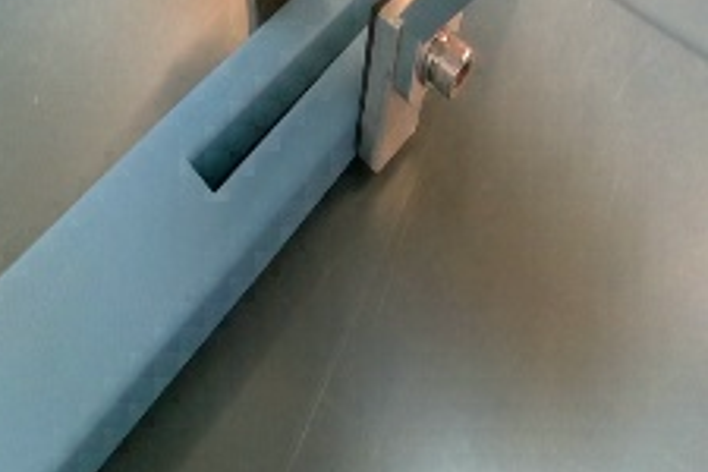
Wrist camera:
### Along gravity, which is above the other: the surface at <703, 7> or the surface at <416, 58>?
the surface at <703, 7>

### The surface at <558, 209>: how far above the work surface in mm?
0 millimeters

